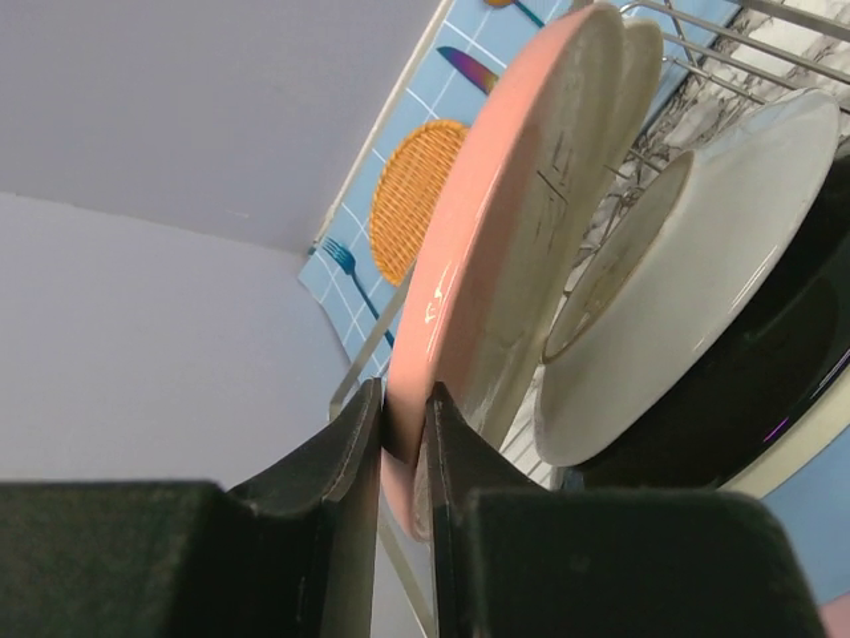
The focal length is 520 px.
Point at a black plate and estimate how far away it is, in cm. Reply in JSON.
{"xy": [784, 351], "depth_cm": 15.8}
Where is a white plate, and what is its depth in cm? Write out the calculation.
Location: (678, 273)
Edge pixels: (538, 445), (820, 92)
Apparent span = sqrt((820 - 538)^2 + (445 - 92)^2) = 452 px
True span: about 18.2 cm
Depth = focal length * true span / apparent span = 520 * 18.2 / 452 = 20.9 cm
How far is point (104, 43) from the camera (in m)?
0.489
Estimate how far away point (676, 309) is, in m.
0.188
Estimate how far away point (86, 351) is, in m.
0.458
